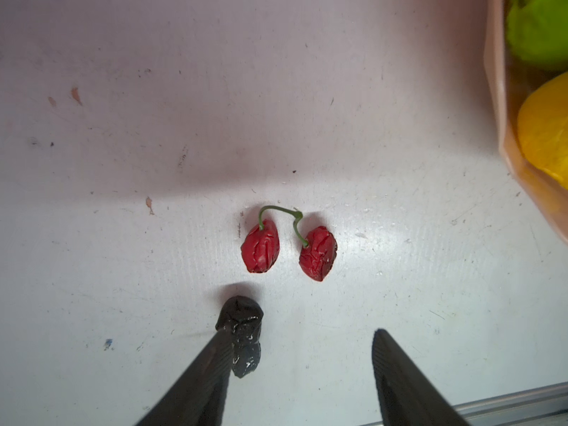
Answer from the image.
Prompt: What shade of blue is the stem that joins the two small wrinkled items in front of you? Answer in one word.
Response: Green

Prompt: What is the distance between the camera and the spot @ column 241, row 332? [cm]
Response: around 16.3 centimetres

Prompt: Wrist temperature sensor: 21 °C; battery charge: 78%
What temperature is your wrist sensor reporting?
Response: My wrist temperature sensor reads 21 °C.

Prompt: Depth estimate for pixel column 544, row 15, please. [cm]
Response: around 9.6 centimetres

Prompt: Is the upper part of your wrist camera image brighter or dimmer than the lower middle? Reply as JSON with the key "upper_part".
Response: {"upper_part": "dimmer"}

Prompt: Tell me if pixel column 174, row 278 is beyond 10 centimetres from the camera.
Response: yes

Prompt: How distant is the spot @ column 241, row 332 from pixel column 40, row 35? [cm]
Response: around 18.6 centimetres

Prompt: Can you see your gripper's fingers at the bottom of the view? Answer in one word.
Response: Yes

